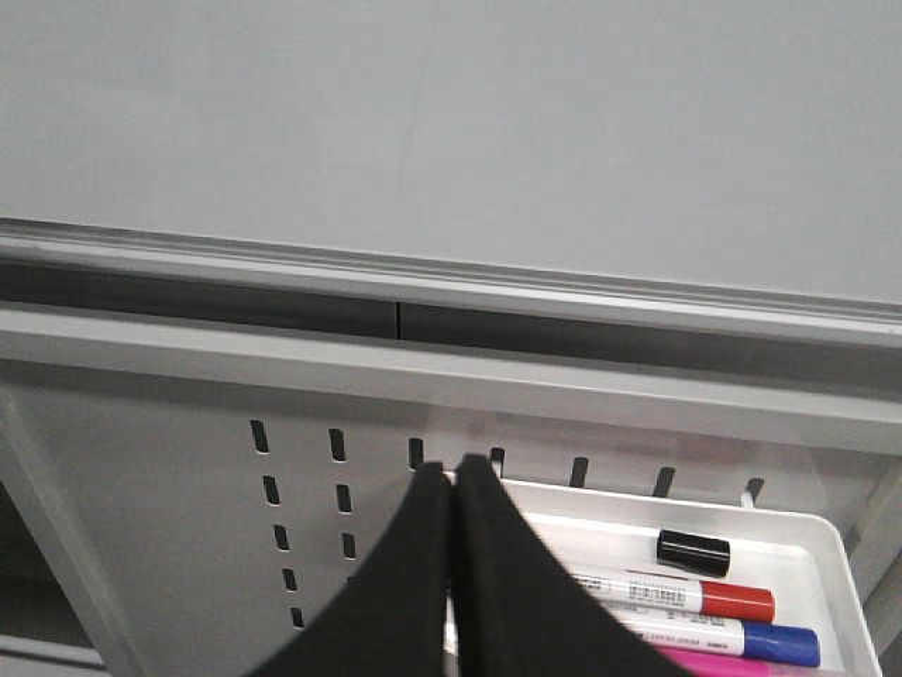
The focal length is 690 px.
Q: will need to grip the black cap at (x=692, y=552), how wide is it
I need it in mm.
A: 18 mm
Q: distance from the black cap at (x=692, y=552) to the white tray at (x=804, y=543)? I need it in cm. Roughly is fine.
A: 6 cm
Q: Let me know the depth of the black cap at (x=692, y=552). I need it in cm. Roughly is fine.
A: 34 cm
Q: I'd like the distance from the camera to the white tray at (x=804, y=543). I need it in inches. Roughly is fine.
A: 14 in
